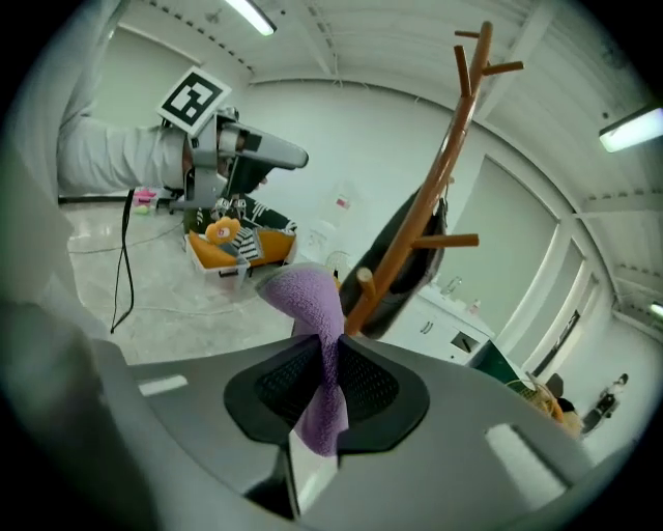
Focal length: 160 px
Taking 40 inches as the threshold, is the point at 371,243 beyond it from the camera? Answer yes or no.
yes
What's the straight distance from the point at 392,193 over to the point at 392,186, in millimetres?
Best guess: 79 millimetres.
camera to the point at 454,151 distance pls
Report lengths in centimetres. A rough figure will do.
Around 17 centimetres.
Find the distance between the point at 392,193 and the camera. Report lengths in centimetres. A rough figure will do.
Approximately 152 centimetres.
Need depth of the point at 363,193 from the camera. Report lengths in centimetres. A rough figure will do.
Around 162 centimetres.
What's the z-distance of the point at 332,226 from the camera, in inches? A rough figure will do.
It's roughly 61 inches from the lens.
